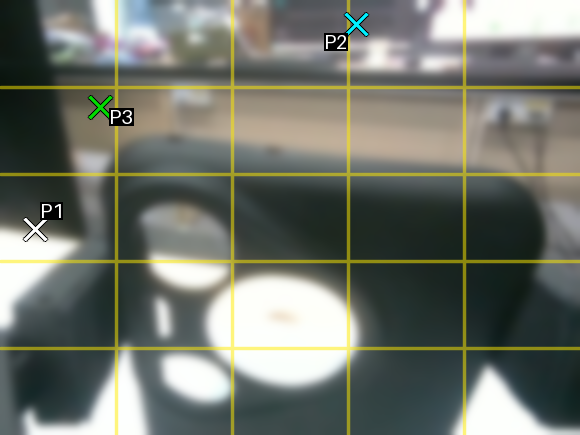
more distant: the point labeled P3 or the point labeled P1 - The point labeled P3.
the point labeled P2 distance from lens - 1.695 m.
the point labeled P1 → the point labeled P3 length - 0.629 m.
